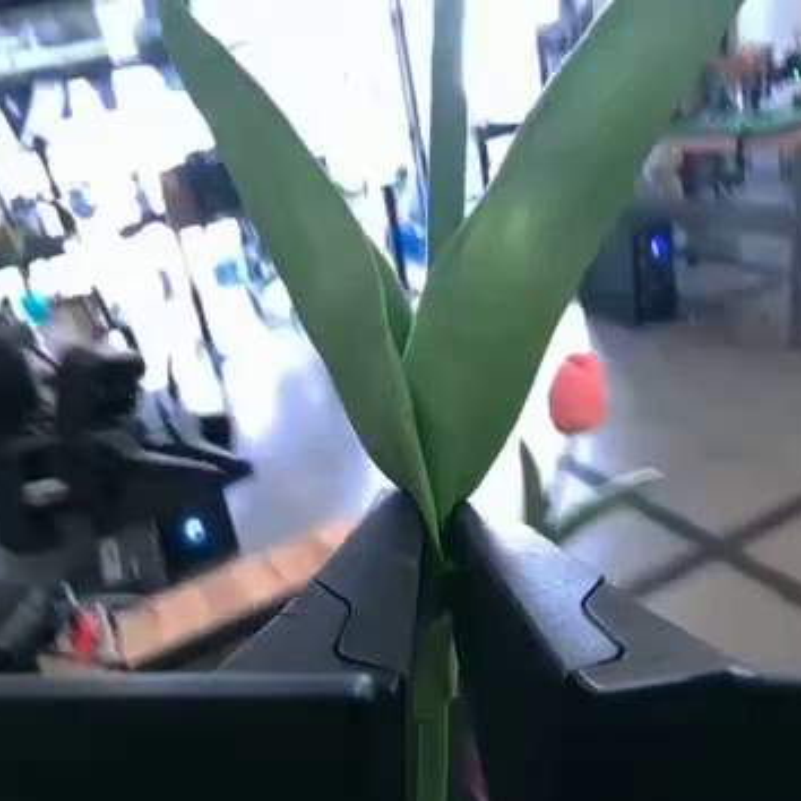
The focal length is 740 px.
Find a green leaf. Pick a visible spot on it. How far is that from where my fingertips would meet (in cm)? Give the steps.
Where the fingertips would meet: at (446, 527), depth ≈ 10.9 cm
Green leaf: at (519, 252), depth ≈ 10.2 cm
Ahead = object depth - fingertip depth = 10.2 - 10.9 = -0.7 cm
Right of the fingertips ≈ 0.9 cm
Down from the fingertips ≈ -3.9 cm
Straight-line distance = sqrt(ahead^2 + right^2 + down^2) = sqrt((-0.7)^2 + 0.9^2 + (-3.9)^2) = 4.1 cm
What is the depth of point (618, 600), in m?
0.07
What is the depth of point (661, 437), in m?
2.52
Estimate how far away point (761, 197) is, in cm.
291.3
